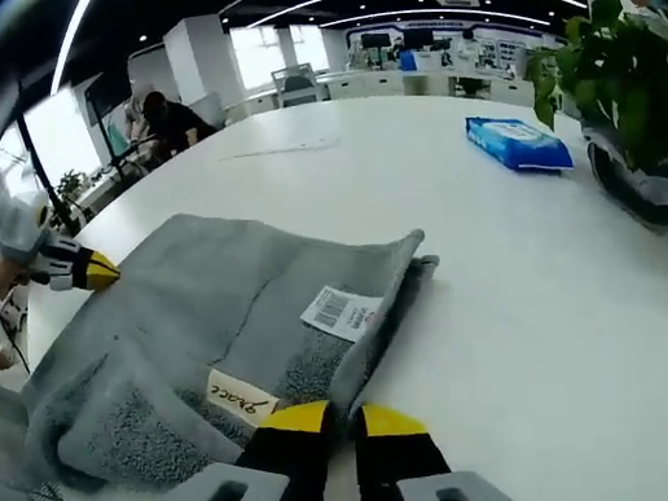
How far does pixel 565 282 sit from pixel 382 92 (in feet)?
8.327

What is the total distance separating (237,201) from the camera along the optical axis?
0.339 metres

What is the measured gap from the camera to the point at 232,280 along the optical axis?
0.194 metres

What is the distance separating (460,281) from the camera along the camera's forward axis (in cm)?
16.6

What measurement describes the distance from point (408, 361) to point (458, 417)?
0.041m

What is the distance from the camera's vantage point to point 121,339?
159mm

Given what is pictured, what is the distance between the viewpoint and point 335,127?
55.8cm

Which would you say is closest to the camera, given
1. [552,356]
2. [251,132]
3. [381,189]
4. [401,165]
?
[552,356]

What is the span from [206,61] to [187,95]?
55.0 centimetres

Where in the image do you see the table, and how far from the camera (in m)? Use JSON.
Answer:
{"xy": [535, 306], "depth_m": 0.136}

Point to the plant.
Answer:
[637, 87]

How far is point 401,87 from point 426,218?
95.60 inches

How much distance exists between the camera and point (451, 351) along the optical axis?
129 millimetres

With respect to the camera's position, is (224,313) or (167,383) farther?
(224,313)

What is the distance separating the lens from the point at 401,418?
85 mm

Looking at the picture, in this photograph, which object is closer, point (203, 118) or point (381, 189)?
point (381, 189)

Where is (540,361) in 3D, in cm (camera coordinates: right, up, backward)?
(11.3, -5.8, -10.8)

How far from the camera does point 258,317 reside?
15.7 centimetres

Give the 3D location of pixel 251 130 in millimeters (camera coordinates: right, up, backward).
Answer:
(-263, 391, -790)
